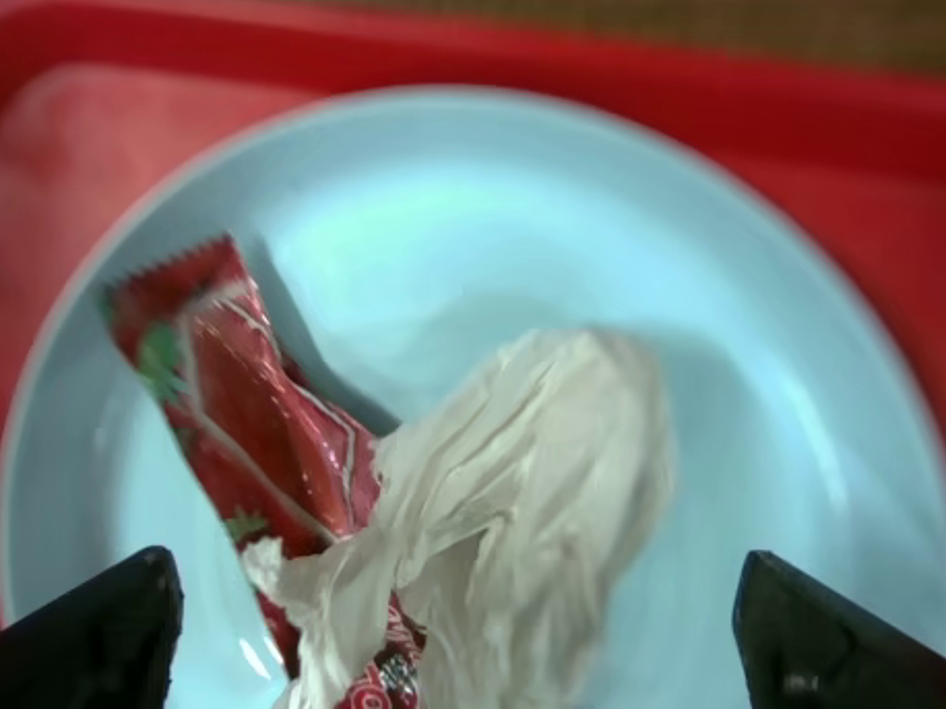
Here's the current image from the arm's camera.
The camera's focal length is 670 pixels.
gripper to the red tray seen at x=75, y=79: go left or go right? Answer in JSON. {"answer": "left"}
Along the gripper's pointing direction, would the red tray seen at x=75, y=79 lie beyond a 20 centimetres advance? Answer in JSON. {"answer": false}
